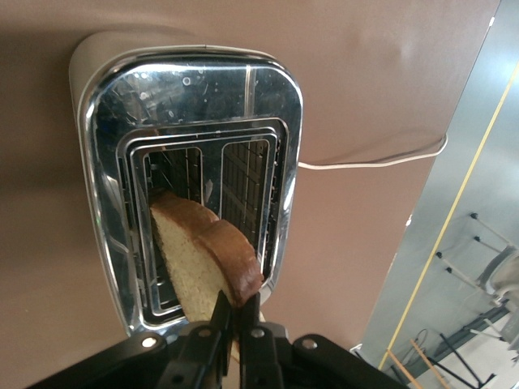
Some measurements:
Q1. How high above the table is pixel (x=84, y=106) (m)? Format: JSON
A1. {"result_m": 0.175}

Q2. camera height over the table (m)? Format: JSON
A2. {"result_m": 0.369}

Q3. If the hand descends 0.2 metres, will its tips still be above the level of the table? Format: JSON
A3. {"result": true}

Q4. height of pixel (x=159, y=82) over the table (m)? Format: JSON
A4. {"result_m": 0.182}

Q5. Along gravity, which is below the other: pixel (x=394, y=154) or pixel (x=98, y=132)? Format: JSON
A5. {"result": "pixel (x=394, y=154)"}

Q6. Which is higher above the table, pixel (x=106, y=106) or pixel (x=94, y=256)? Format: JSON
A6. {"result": "pixel (x=106, y=106)"}

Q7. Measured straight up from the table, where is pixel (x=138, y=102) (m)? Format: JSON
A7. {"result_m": 0.182}

